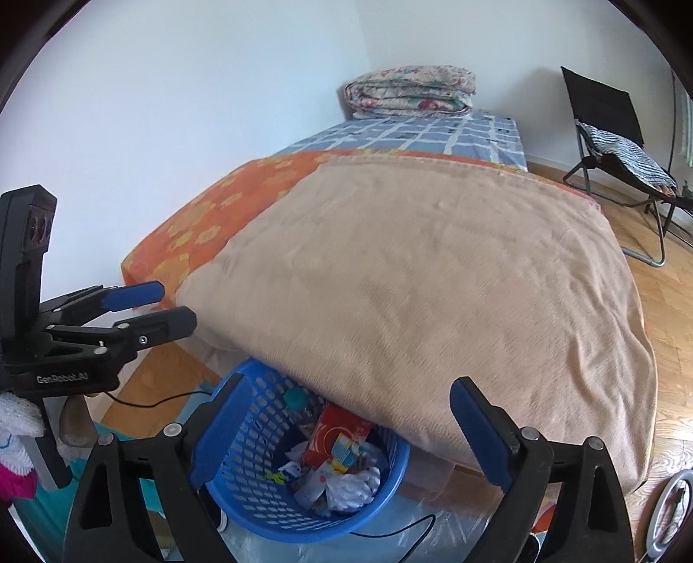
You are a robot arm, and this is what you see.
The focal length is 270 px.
| relative depth the spot at [332, 467] wrt the spot at [378, 292] | 0.066 m |
